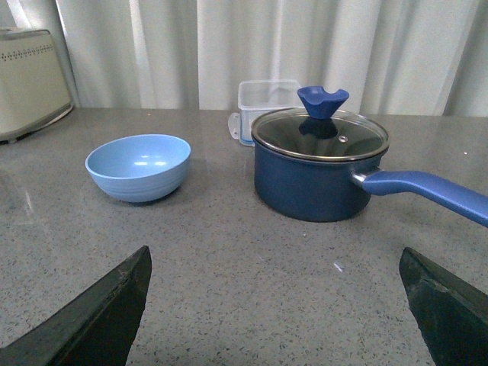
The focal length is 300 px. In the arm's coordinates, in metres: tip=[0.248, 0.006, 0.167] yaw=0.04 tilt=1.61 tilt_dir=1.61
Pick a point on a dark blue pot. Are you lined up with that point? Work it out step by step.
Dark blue pot: at (313, 187)
Going straight down, the gripper lands: below the picture
Offset right in the picture ≈ 0.064 m
Offset up in the picture ≈ 0.220 m
Picture right, in the arm's axes = (cos(yaw), sin(yaw)) = (cos(0.04), sin(0.04)) = (0.999, 0.040)
Picture up, in the arm's axes = (-sin(yaw), cos(yaw)) = (-0.040, 0.999)
Move = offset right × picture right + offset up × picture up = 0.064 × (0.999, 0.040) + 0.220 × (-0.040, 0.999) = (0.055, 0.222) m
Goal = tip + move = (0.248, 0.006) + (0.055, 0.222) = (0.303, 0.228) m
Distance to move = √(0.055² + 0.222²) = 0.229 m
Lined up (within 0.02 m)? 0.229 ≥ 0.02, so no
